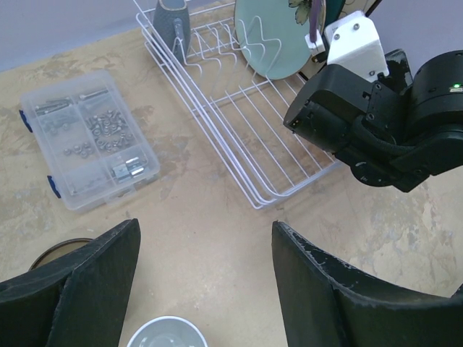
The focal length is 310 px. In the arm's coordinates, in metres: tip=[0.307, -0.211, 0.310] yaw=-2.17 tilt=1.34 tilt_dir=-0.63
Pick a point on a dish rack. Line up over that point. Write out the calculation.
Dish rack: pixel (236, 101)
Where the gripper would land: (182, 301)
Gap right in the image ≈ 0.076 m
Gap up in the image ≈ 0.339 m
Image right, in the arm's axes = (cos(yaw), sin(yaw)) = (cos(-2.17), sin(-2.17)) = (-0.564, -0.826)
Image up, in the arm's axes = (-sin(yaw), cos(yaw)) = (0.826, -0.564)
Move = gap right × image right + gap up × image up = 0.076 × (-0.564, -0.826) + 0.339 × (0.826, -0.564) = (0.237, -0.254) m
New position = tip + move = (0.307, -0.211) + (0.237, -0.254) = (0.544, -0.465) m
Distance to move = √(0.237² + (-0.254)²) = 0.347 m
Already lined up (within 0.02 m)? 0.347 ≥ 0.02, so no
